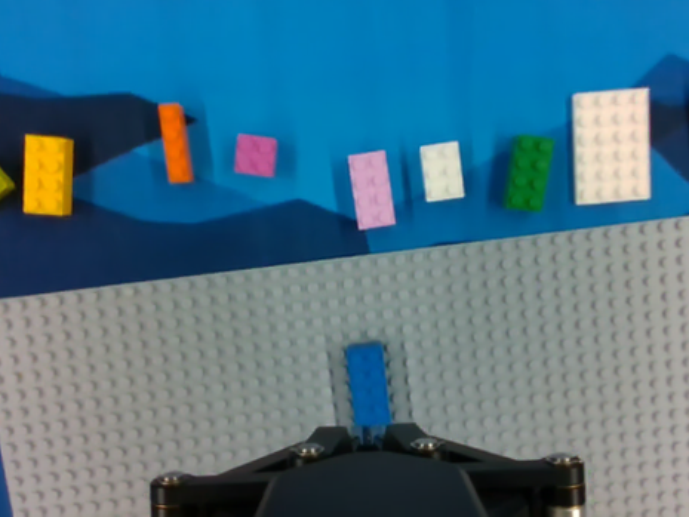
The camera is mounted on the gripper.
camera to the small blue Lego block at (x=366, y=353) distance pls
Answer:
11.7 inches.
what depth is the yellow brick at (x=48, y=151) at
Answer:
11.1 inches.
